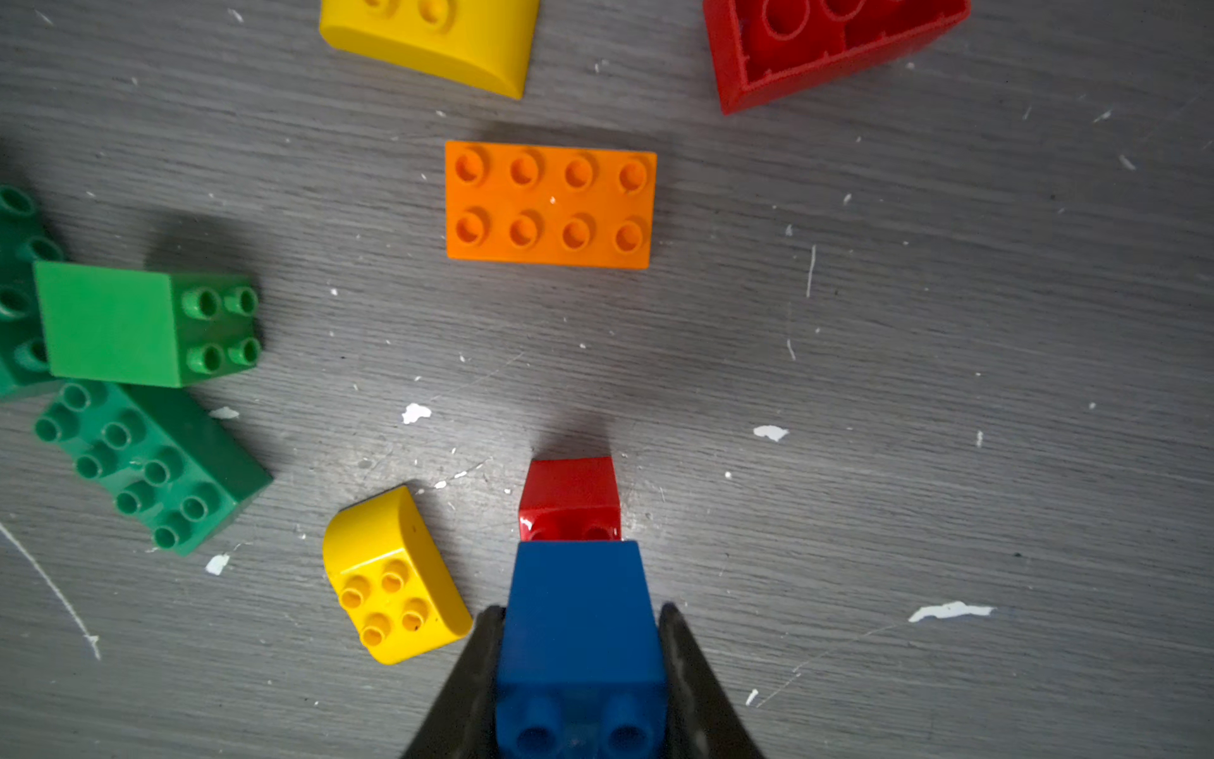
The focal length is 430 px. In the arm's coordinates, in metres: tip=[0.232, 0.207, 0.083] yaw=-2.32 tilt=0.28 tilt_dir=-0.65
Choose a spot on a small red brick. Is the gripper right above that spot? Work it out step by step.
Small red brick: at (571, 491)
Spot straight below the gripper: (587, 625)
Offset right in the picture ≈ -0.007 m
Offset up in the picture ≈ 0.010 m
Picture right, in the arm's axes = (cos(yaw), sin(yaw)) = (cos(-2.32), sin(-2.32)) = (-0.681, -0.732)
Picture up, in the arm's axes = (-sin(yaw), cos(yaw)) = (0.732, -0.681)
Move = offset right × picture right + offset up × picture up = -0.007 × (-0.681, -0.732) + 0.010 × (0.732, -0.681) = (0.012, -0.002) m
Goal = tip + move = (0.232, 0.207) + (0.012, -0.002) = (0.244, 0.205) m
Distance to move = √(0.012² + (-0.002)²) = 0.012 m
Lined up (within 0.02 m)? 0.012 < 0.02, so yes
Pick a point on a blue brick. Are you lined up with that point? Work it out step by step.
Blue brick: at (579, 577)
Spot straight below the gripper: (587, 625)
Offset right in the picture ≈ -0.002 m
Offset up in the picture ≈ 0.010 m
Picture right, in the arm's axes = (cos(yaw), sin(yaw)) = (cos(-2.32), sin(-2.32)) = (-0.681, -0.732)
Picture up, in the arm's axes = (-sin(yaw), cos(yaw)) = (0.732, -0.681)
Move = offset right × picture right + offset up × picture up = -0.002 × (-0.681, -0.732) + 0.010 × (0.732, -0.681) = (0.009, -0.005) m
Goal = tip + move = (0.232, 0.207) + (0.009, -0.005) = (0.241, 0.202) m
Distance to move = √(0.009² + (-0.005)²) = 0.010 m
Lined up (within 0.02 m)? 0.010 < 0.02, so yes
